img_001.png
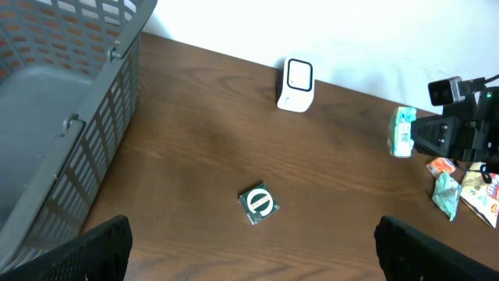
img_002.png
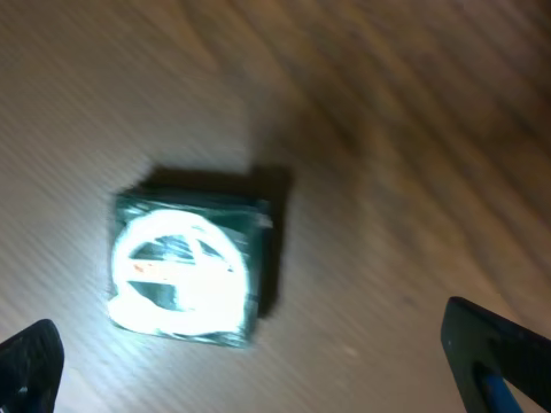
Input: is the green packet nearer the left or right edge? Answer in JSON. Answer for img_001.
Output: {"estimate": "right"}
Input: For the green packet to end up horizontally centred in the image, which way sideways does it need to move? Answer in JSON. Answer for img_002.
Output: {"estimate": "right"}
